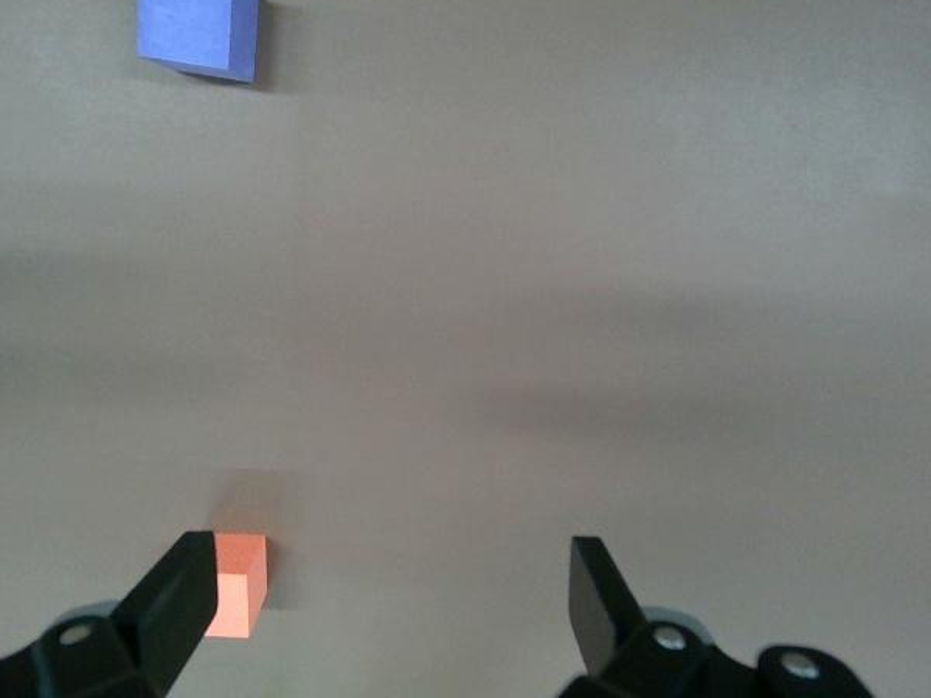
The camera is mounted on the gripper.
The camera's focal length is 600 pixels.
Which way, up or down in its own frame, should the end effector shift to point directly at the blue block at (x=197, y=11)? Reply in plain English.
In the gripper's frame, pointing straight at the blue block at (x=197, y=11) requires the gripper to move up.
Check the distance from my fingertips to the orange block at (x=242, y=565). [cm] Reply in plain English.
Distance from the claw tips to the orange block at (x=242, y=565) is estimated at 40.8 centimetres.
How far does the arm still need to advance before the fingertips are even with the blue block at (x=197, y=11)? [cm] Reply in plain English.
The gripper's remaining advance to be level with the blue block at (x=197, y=11) is 25.3 centimetres.
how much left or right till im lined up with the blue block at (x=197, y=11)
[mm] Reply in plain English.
The lateral offset of the blue block at (x=197, y=11) from the gripper fingertips is 143 millimetres to the left.
